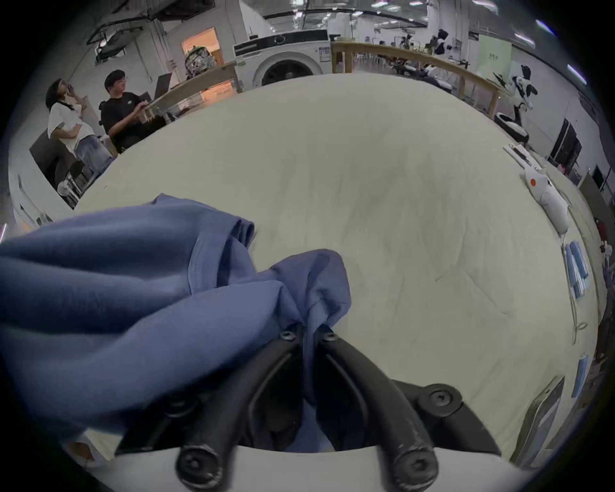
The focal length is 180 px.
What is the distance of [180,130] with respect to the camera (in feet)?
1.311

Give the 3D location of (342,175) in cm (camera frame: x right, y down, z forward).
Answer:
(3.6, -7.3, 17.5)

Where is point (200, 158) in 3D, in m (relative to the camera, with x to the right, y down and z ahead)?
(-0.174, -0.143, 0.244)

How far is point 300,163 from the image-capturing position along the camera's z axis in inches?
7.60

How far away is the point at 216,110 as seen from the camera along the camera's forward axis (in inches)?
16.66

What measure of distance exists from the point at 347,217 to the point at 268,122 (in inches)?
9.92

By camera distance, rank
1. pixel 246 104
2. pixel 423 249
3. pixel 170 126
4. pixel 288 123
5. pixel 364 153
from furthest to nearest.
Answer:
pixel 170 126, pixel 246 104, pixel 288 123, pixel 364 153, pixel 423 249

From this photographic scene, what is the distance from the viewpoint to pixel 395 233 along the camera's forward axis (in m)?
0.138

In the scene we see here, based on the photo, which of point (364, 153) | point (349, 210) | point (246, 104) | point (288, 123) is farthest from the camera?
point (246, 104)

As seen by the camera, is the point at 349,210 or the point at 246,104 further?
the point at 246,104

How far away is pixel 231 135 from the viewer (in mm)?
267

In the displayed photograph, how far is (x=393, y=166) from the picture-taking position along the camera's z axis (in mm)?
175

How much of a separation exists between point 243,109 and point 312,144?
1.000ft

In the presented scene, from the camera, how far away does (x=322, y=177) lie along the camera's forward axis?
177 mm

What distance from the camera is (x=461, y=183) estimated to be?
6.03 inches

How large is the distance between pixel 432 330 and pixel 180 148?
498mm

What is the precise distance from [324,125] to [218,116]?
337mm

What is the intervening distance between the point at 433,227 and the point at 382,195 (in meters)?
0.055

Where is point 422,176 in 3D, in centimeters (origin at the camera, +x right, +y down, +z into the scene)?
(12.5, -7.5, 16.3)

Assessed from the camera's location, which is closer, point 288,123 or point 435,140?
point 435,140

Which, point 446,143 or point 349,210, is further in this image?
point 446,143

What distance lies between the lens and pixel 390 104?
0.922 feet

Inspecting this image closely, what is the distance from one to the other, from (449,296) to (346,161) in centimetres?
16.7
